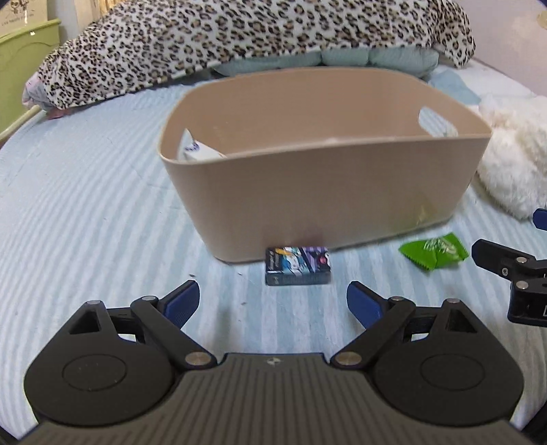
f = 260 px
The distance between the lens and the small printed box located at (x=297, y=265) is 19.4 cm.
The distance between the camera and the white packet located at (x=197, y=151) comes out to 24.2 cm.
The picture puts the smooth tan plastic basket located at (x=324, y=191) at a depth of 16.5 cm.
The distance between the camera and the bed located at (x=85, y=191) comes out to 30.5 cm.
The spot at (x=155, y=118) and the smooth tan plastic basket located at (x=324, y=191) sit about 44.8 cm from each other.
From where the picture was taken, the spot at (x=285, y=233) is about 19.5 cm away.
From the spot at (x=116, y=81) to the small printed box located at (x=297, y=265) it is 75.7 cm.
